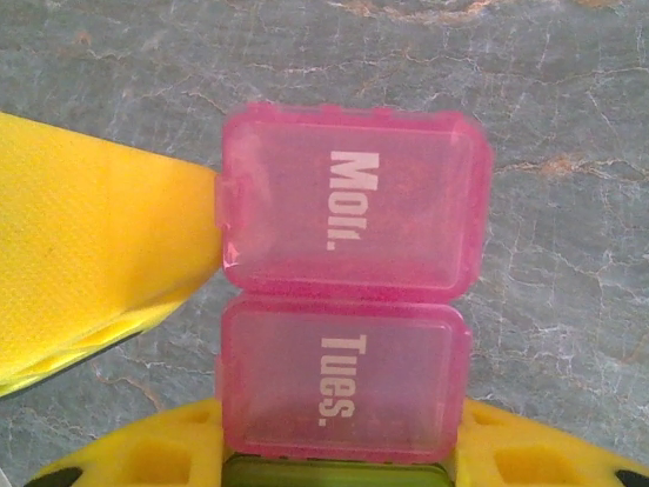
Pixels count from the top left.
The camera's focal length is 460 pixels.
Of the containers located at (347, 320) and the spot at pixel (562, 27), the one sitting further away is the spot at pixel (562, 27).
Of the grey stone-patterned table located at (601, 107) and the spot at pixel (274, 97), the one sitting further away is the spot at pixel (274, 97).
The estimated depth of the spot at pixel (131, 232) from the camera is 0.078 meters.
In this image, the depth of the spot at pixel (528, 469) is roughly 0.070 meters.
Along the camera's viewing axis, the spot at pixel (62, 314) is 0.076 meters out.
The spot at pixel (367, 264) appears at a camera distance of 0.070 meters.
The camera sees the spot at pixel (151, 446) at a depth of 0.072 meters.
